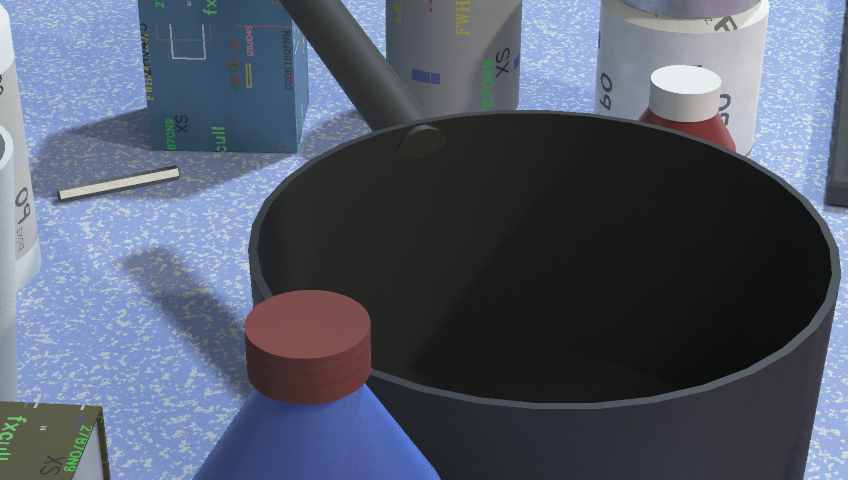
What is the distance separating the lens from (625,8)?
800 millimetres

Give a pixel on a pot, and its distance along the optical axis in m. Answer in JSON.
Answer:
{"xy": [559, 283], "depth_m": 0.676}

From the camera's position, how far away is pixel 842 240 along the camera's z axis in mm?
784

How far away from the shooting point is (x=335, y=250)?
629mm

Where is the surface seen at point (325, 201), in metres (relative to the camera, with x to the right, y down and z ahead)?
(-0.037, -0.015, 0.615)

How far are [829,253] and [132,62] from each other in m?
0.528

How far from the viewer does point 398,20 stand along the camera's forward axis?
0.858m

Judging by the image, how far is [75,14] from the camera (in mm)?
1026

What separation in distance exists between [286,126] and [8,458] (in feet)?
1.035

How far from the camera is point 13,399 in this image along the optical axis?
661mm

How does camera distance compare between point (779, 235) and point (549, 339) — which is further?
point (549, 339)

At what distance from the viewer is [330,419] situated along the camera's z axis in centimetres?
38.7

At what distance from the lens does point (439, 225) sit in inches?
25.87

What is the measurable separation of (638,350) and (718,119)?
0.108 metres

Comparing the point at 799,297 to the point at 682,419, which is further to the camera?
the point at 799,297

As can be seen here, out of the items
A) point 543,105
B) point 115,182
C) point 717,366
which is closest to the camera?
point 717,366

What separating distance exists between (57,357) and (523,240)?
20.6 centimetres

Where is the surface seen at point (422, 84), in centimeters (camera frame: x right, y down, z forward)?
(-0.1, -8.3, 86.4)
